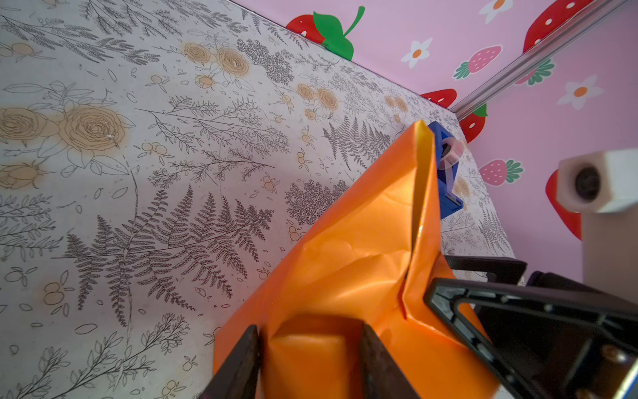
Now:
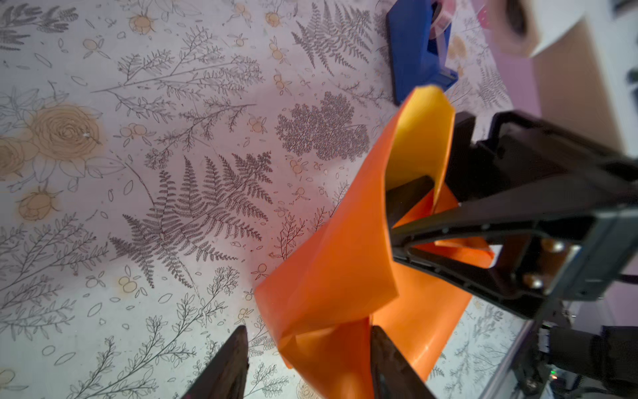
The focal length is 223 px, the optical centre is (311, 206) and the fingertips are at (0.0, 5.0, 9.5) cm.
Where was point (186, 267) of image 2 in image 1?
[132, 298]
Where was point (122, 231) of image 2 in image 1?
[86, 231]
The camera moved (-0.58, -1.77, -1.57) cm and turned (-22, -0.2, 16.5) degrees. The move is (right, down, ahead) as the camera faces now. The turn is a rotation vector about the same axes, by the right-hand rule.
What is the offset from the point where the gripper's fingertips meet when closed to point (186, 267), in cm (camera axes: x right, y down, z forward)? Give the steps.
Match in image 1: (132, 298)
Lens distortion: small
With the camera's turn undone = (132, 298) rotated by (22, 0.2, -16.5) degrees = (171, 249)
Disparity in y = 249 - 267 = -18 px
Pixels from centre = 249 - 206 = 43 px
Depth = (focal length * move down - pixels from centre * move ahead) / disparity = (223 * (-1.77) - 43 * (-1.57)) / (-18) = (-394.71 - (-67.51)) / (-18) = -327.2 / (-18) = 18.2 cm
Right of the camera ≈ -10.2 cm
Down from the camera ≈ 4.6 cm
From the fingertips = (right, down, depth) - fingertips = (-10.2, 4.6, 18.2) - (0.0, 5.0, 9.5) = (-10.2, -0.4, 8.7) cm
Between the fingers? no
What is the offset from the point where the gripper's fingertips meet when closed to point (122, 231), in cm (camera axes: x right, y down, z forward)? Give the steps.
Match in image 1: (86, 231)
Lens distortion: small
With the camera's turn undone = (86, 231) rotated by (22, 0.2, -16.5) degrees = (97, 208)
Disparity in x = 97 - 122 = -25 px
Pixels from centre = 97 - 311 = -214 px
Depth = (focal length * move right - pixels from centre * move ahead) / disparity = (223 * (-0.58) - (-214) * (-1.57)) / (-25) = (-129.34 - 335.98) / (-25) = -465.32 / (-25) = 18.6 cm
Right of the camera ≈ -15.8 cm
Down from the camera ≈ 1.9 cm
From the fingertips = (right, down, depth) - fingertips = (-15.8, 1.9, 18.6) - (0.0, 5.0, 9.5) = (-15.8, -3.1, 9.1) cm
Between the fingers? no
